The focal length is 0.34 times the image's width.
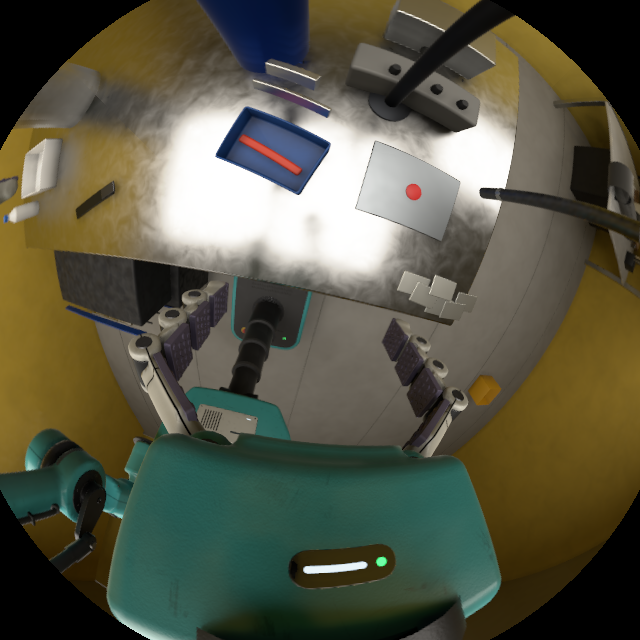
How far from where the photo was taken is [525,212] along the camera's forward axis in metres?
1.135

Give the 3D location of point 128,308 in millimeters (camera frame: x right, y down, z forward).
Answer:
(-868, -52, 721)

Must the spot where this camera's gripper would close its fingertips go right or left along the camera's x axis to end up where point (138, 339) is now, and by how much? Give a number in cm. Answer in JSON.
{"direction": "left", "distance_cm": 6.7}

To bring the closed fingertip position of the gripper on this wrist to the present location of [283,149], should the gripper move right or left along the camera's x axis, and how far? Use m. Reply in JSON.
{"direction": "left", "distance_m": 0.078}

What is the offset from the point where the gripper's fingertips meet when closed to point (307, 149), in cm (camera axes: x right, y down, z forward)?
(-2.2, -39.0, 24.7)

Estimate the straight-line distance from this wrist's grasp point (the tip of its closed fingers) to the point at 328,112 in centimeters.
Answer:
36.3

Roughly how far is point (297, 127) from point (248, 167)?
15.2 centimetres

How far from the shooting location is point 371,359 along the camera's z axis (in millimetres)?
1832

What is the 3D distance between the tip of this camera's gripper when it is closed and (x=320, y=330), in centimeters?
151.7

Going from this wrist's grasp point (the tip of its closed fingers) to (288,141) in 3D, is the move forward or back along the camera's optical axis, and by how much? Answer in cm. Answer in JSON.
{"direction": "forward", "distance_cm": 23.4}

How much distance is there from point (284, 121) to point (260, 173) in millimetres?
140

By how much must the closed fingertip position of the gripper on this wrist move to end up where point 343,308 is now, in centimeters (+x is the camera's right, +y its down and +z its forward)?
(17.7, -7.9, 142.5)

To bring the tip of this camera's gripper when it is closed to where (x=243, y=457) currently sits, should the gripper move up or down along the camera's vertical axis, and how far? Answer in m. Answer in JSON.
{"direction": "down", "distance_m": 0.032}

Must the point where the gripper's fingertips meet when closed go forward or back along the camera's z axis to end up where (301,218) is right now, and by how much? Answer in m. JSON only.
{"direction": "forward", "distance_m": 0.339}

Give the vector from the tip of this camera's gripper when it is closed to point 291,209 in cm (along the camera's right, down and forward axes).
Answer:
(-6.2, -26.1, 32.6)

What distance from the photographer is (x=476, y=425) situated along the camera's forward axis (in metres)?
2.773

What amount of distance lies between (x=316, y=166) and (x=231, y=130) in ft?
0.705

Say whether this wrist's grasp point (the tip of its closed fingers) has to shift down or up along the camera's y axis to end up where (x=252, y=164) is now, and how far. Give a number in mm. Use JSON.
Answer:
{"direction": "up", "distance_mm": 363}

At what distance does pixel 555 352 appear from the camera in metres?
1.823

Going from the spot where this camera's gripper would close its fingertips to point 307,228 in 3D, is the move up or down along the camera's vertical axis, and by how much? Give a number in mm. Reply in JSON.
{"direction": "up", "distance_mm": 219}
